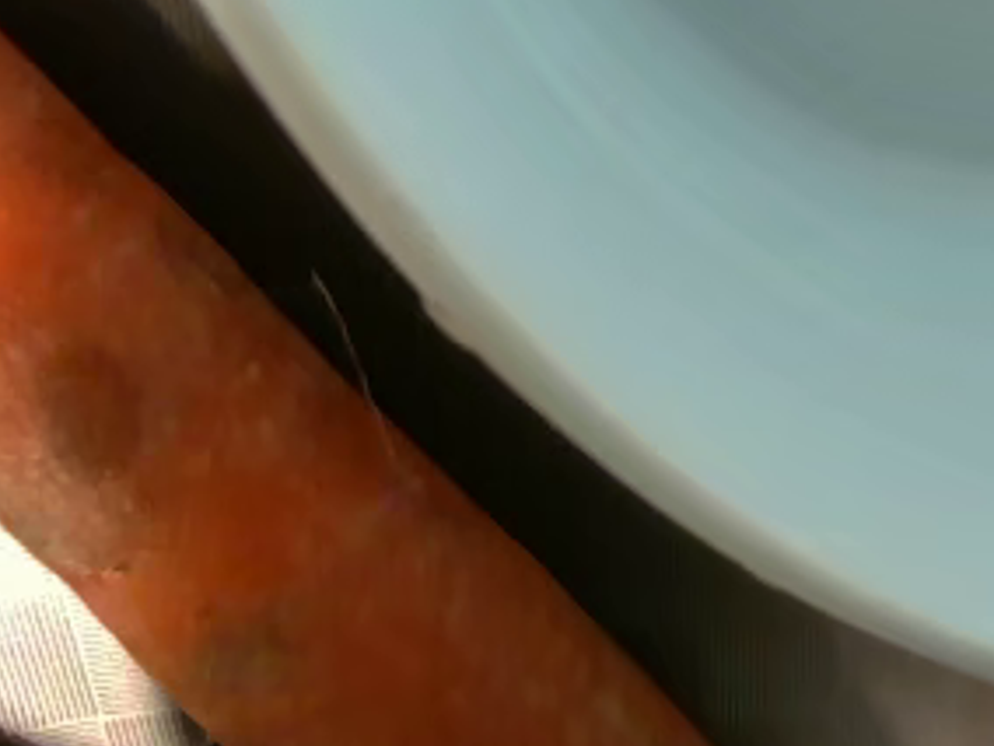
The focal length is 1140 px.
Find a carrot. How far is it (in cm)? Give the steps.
Position in the image: (351, 625)
Edge pixels: (96, 613), (337, 379)
Size in the image = √((337 − 96)² + (613 − 379)²) = 336 px
Physical size ≈ 2.1 cm
Distance = focal length × physical size / size in the image = 1140 × 2.1 / 336 = 7.1 cm
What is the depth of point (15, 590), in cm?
8.5
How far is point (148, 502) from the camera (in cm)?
7.0
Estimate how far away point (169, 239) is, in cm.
7.1
